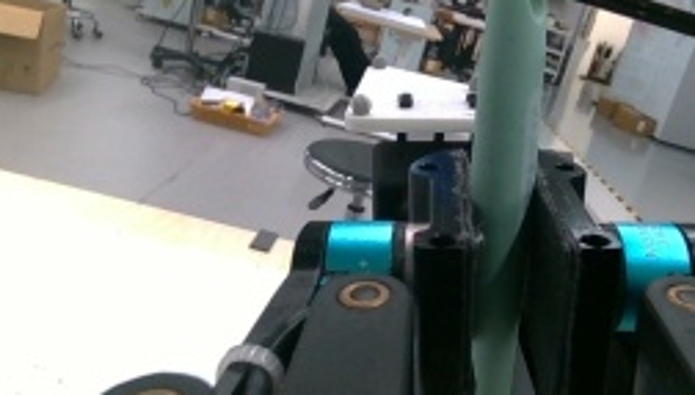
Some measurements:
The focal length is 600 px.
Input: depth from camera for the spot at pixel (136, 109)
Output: around 2.883 metres
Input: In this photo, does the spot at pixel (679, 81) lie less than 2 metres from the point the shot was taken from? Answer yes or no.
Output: no
